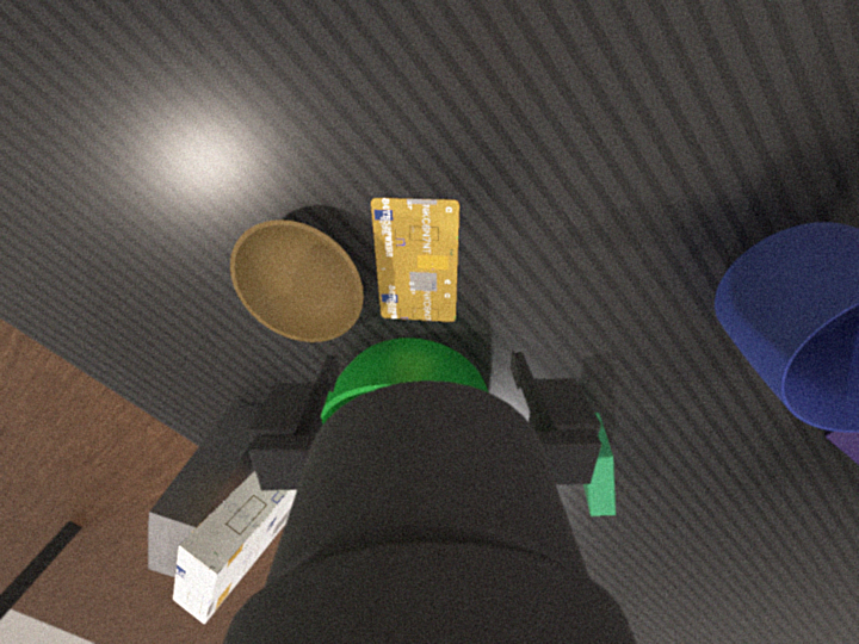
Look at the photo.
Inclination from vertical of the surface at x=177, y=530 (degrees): 90°
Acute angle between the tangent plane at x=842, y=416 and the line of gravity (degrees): 1°
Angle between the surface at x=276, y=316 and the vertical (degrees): 37°
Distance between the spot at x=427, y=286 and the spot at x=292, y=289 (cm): 9.6 cm
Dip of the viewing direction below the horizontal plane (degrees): 56°
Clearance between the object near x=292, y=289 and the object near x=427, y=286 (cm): 1.5 cm
